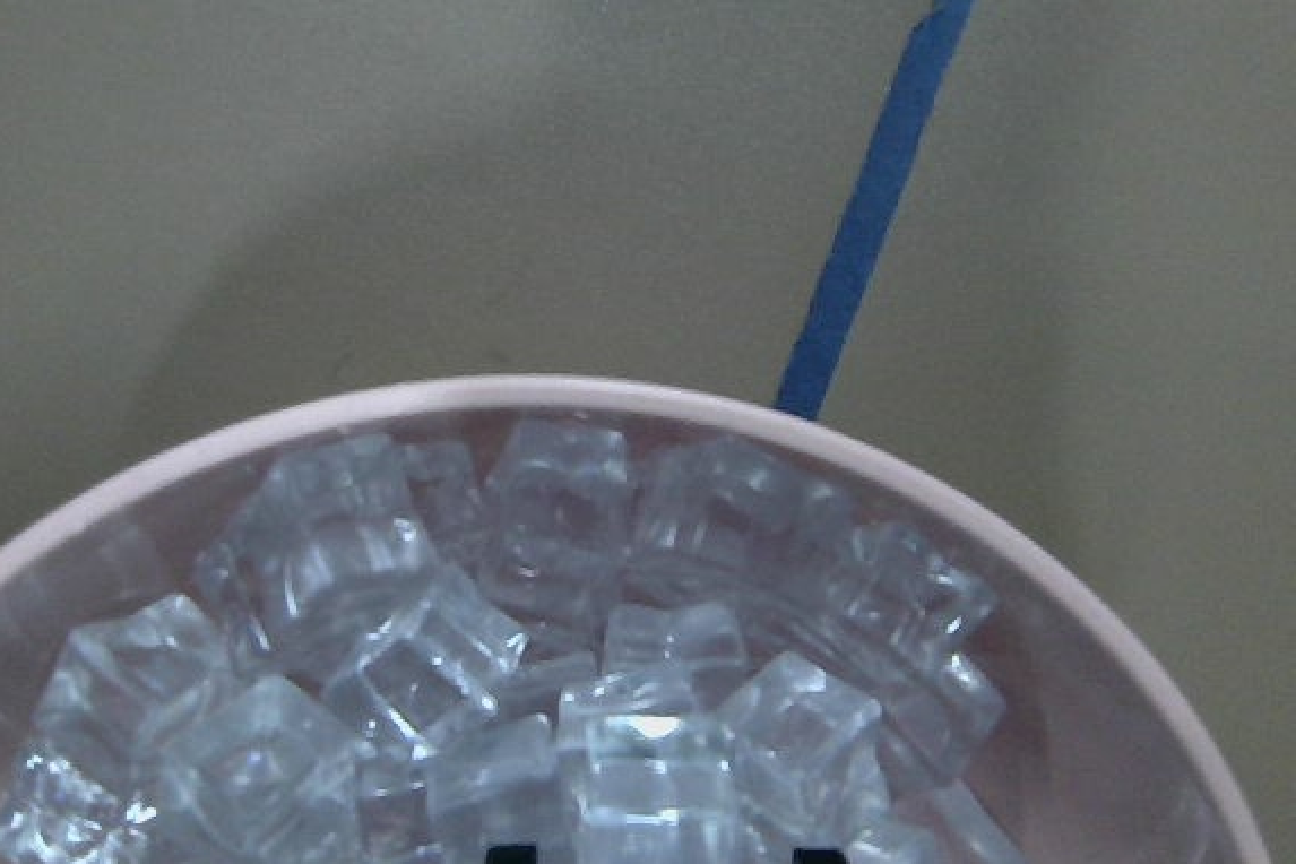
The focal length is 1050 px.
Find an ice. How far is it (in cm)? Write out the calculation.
Position in the image: (494, 790)
Opposite edges: (432, 831), (566, 796)
Size in pixels = √((566 − 432)² + (831 − 796)²) = 138 px
Real size ≈ 2.3 cm
Distance = focal length × real size ÷ size in pixels = 1050 × 2.3 ÷ 138 = 17.5 cm
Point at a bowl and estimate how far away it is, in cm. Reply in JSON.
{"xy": [1102, 774], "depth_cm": 15.5}
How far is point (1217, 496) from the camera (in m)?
0.226
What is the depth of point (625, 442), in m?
0.171
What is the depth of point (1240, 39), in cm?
21.6
